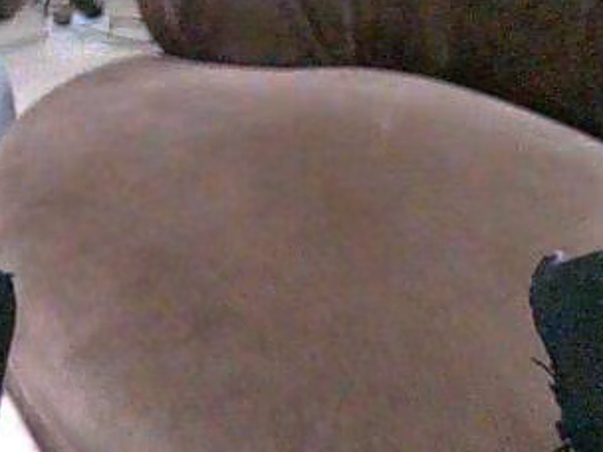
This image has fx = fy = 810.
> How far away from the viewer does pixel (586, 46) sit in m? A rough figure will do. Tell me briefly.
I'd say 0.71 m.
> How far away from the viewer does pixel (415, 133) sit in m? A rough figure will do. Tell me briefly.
I'd say 0.67 m.
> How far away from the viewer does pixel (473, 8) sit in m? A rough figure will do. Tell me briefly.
I'd say 0.78 m.
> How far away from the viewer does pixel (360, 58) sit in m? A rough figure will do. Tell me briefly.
I'd say 0.84 m.
